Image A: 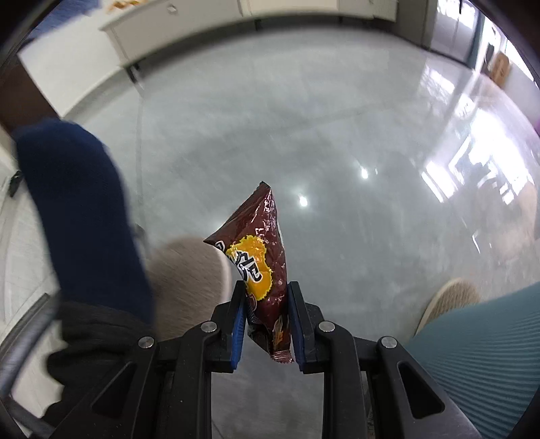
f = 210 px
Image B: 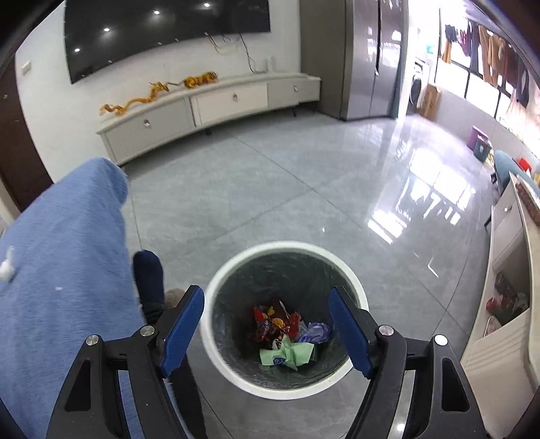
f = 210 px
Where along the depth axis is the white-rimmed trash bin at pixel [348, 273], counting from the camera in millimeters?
305 millimeters.

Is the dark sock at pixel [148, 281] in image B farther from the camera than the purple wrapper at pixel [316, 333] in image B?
Yes.

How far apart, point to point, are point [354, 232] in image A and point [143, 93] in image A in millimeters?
780 millimeters.

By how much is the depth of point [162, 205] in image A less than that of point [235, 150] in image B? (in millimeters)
942 millimeters.

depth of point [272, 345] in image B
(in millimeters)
380 millimeters.

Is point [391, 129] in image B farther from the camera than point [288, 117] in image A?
Yes.

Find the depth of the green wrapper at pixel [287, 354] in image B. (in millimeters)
342 millimeters.

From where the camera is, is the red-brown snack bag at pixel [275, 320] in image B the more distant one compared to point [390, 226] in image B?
No.

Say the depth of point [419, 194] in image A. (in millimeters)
262 millimeters.

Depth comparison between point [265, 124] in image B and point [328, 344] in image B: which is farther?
Point [265, 124] in image B.

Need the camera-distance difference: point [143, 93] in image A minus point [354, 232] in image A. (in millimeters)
255 millimeters.

